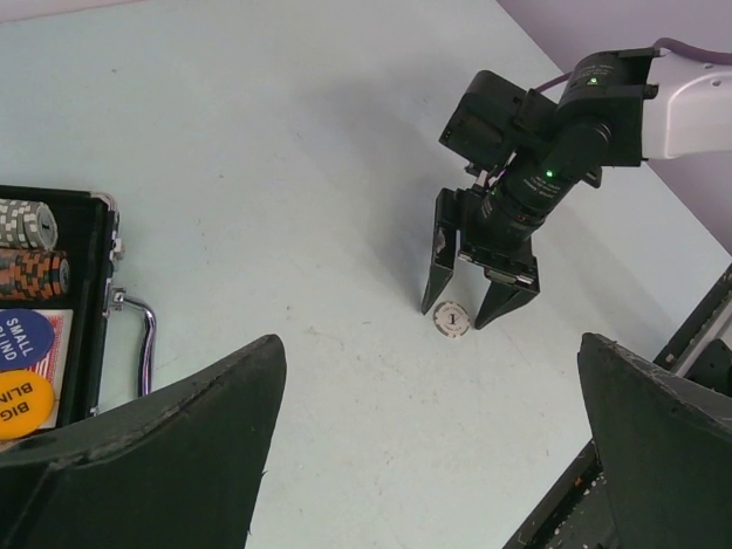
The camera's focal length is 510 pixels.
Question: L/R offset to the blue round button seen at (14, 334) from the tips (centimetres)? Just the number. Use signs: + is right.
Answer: -30.6

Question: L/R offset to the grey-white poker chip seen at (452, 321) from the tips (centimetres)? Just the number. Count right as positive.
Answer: 2.0

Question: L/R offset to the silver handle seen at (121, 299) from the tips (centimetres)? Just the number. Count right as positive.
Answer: -25.1

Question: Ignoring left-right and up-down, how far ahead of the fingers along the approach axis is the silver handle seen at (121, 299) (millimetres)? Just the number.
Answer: 165

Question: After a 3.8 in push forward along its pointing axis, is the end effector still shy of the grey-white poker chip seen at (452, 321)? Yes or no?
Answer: yes

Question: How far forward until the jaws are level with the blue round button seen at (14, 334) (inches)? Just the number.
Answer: 4.8

